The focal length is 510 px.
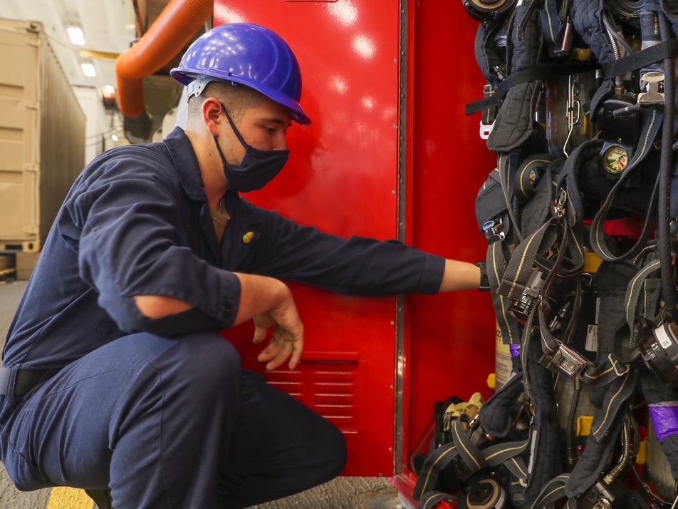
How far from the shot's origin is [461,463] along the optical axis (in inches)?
62.9

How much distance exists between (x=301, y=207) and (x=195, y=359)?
0.81m

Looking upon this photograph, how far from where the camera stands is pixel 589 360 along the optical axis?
4.56 ft

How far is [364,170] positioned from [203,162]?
0.60 meters

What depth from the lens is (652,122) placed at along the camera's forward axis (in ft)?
3.70

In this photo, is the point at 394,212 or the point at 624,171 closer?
the point at 624,171

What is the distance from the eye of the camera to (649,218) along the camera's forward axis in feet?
3.71

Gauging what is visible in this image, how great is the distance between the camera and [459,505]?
1512mm

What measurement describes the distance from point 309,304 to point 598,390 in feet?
3.12

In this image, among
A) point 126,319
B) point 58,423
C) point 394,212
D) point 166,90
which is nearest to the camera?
point 126,319

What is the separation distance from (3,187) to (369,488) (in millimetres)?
5949

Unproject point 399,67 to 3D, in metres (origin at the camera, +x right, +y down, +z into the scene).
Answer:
(0.22, -0.67, 1.85)

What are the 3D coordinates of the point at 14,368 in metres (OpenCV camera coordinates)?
(-0.84, 0.29, 1.34)

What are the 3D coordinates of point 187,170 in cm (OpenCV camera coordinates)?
(-43, -24, 146)

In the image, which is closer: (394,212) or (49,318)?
(49,318)

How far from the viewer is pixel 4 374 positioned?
136 centimetres

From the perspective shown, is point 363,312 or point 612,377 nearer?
point 612,377

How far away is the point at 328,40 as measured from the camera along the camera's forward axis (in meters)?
1.84

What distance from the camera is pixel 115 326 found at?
4.73 feet

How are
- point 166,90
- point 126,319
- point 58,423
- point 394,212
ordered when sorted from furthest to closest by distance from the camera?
point 166,90 → point 394,212 → point 58,423 → point 126,319

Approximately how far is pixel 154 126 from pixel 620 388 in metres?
8.81

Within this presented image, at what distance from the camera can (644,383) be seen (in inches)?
46.0

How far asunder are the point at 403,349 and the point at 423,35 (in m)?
1.17
